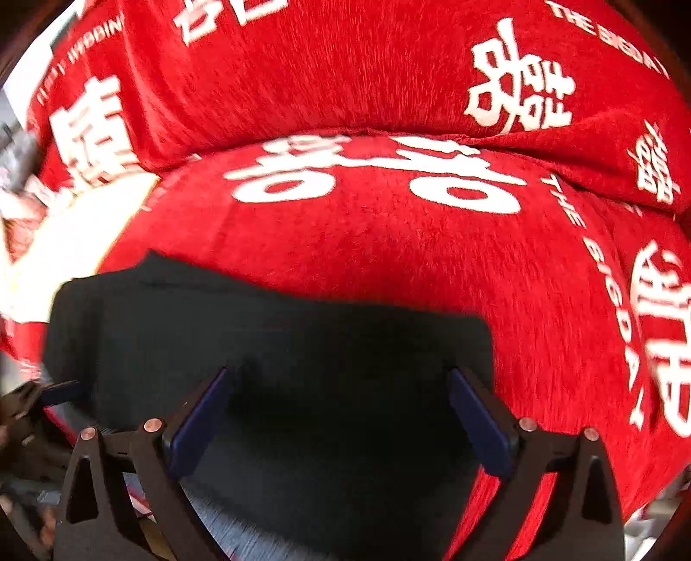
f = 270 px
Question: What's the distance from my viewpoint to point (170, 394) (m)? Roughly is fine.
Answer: 0.14

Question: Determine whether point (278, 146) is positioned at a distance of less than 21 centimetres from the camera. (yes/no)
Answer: No.

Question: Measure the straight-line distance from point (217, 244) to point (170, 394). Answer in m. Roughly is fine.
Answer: 0.15

